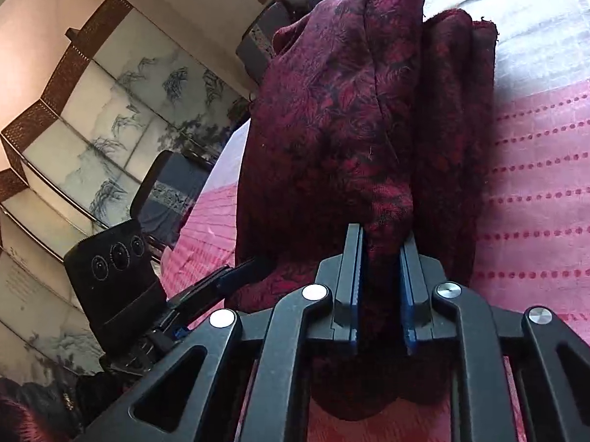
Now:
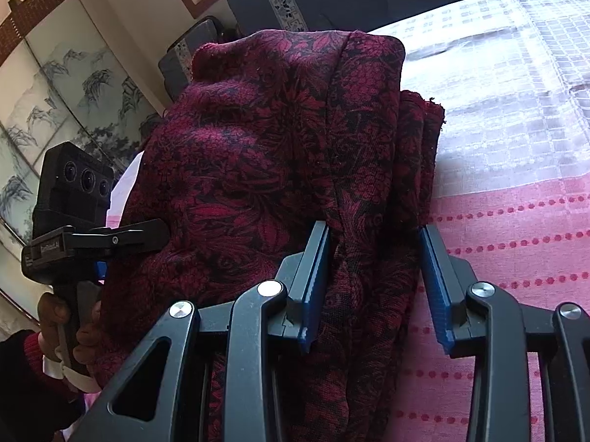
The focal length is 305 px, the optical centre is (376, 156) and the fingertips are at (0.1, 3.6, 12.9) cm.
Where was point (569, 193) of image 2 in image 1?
out of view
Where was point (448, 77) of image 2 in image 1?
[509, 9]
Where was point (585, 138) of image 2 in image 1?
out of view
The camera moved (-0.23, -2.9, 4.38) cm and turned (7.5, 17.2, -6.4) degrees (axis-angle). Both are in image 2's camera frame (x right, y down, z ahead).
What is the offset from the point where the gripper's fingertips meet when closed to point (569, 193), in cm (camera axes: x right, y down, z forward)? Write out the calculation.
Same point in image 1: out of view, so can't triangulate
Estimated depth ~ 13.7 cm
Right of the camera ~ 10.2 cm
Down from the camera ~ 2.0 cm
Offset = (right, down, depth) - fingertips = (10.2, 2.0, 13.7) - (0.1, 3.6, 12.9) = (10.1, -1.6, 0.8) cm
Between the fingers? no
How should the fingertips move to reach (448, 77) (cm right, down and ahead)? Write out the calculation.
Same point in image 1: (509, 9)
Lens distortion: too large to triangulate
Estimated depth ~ 26.4 cm
Right of the camera ~ 6.6 cm
Down from the camera ~ -7.1 cm
Offset = (right, down, depth) - fingertips = (6.6, -7.1, 26.4) - (0.1, 3.6, 12.9) = (6.5, -10.7, 13.5) cm
Between the fingers? no
